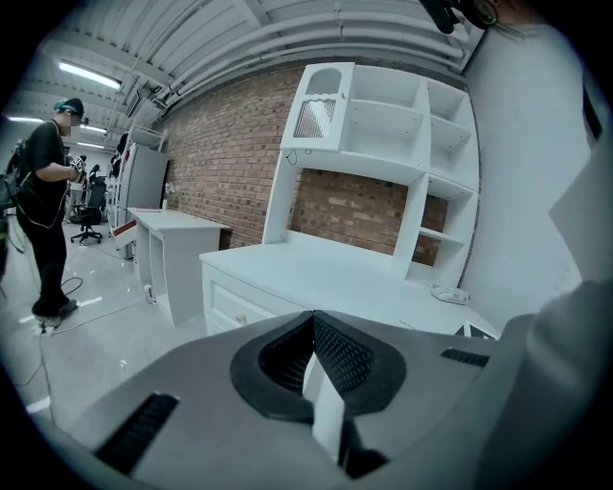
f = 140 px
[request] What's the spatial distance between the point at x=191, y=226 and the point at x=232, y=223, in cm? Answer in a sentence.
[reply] The distance separating the point at x=191, y=226 and the point at x=232, y=223 is roughly 36.7 cm.
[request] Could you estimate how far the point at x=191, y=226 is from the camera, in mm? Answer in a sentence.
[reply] The z-distance from the camera to the point at x=191, y=226 is 818 mm.
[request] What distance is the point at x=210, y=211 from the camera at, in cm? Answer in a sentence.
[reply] Measured from the camera, the point at x=210, y=211 is 121.9 cm away.
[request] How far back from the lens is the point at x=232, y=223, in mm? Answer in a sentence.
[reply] The estimated depth of the point at x=232, y=223 from the camera is 1154 mm.
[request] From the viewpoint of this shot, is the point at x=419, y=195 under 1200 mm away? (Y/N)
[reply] Y
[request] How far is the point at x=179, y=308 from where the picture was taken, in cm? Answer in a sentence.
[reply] The point at x=179, y=308 has a depth from the camera of 78.2 cm.
